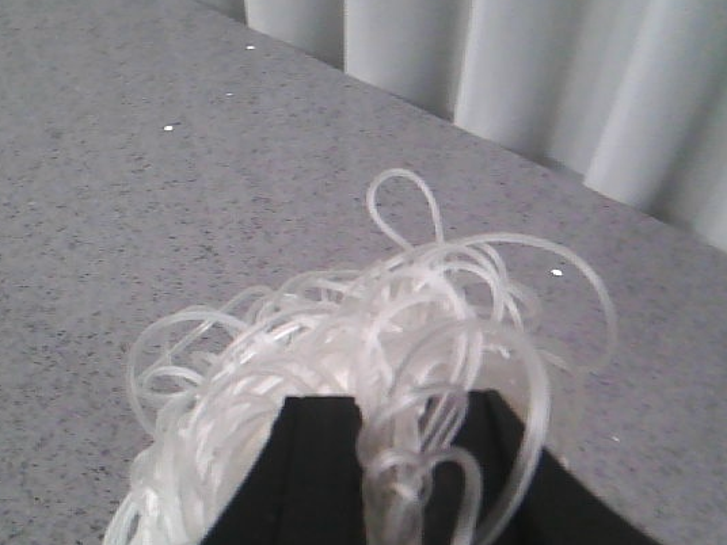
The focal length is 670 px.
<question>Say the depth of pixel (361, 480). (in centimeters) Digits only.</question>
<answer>9.5</answer>
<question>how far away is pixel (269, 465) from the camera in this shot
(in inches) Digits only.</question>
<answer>3.7</answer>
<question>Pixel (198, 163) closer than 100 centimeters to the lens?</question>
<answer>yes</answer>
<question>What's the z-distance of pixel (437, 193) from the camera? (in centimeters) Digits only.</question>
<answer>54.7</answer>
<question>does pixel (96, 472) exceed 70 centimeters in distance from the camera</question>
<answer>no</answer>
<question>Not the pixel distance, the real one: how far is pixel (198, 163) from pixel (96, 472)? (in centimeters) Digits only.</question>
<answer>27.0</answer>
